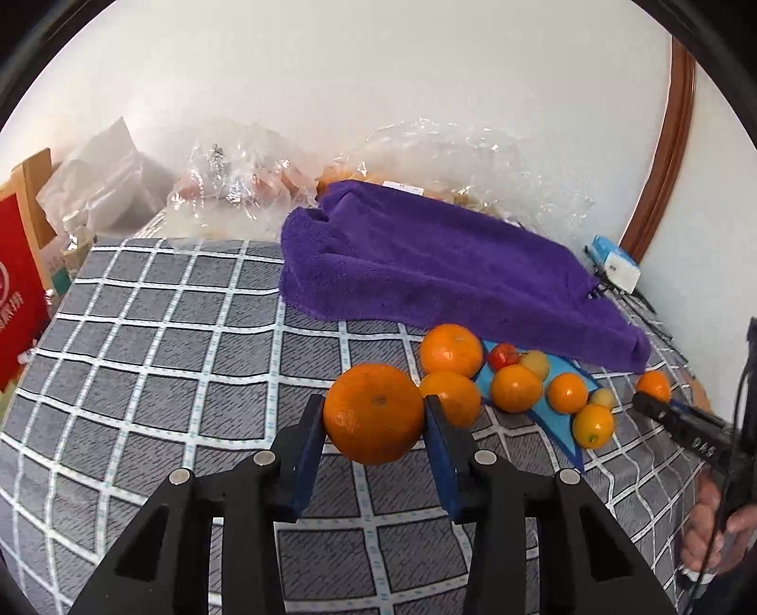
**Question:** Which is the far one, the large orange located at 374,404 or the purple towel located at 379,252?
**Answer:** As for the large orange located at 374,404 and the purple towel located at 379,252, the farther away is the purple towel.

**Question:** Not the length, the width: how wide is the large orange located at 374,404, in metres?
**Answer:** The width of the large orange located at 374,404 is 0.037 metres.

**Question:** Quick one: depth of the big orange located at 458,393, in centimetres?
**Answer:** Looking through the camera, the big orange located at 458,393 is about 14.1 centimetres away.

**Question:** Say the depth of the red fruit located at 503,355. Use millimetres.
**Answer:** From the lens, the red fruit located at 503,355 is about 183 millimetres away.

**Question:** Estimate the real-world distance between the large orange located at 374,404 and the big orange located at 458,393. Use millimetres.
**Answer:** The actual distance between the large orange located at 374,404 and the big orange located at 458,393 is close to 59 millimetres.

